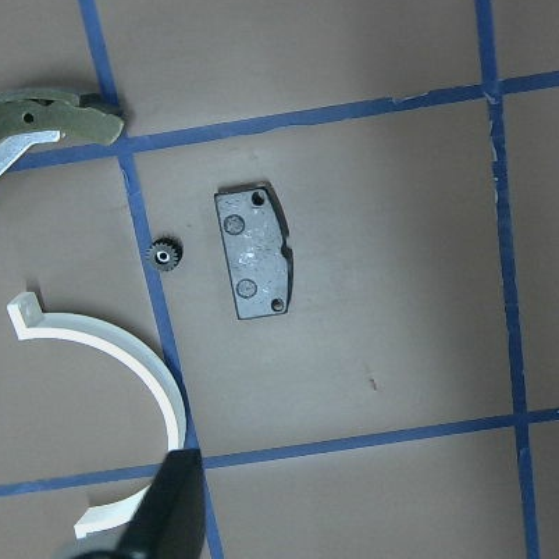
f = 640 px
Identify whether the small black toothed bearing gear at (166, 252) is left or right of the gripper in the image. Left
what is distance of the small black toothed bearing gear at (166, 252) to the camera 425 mm
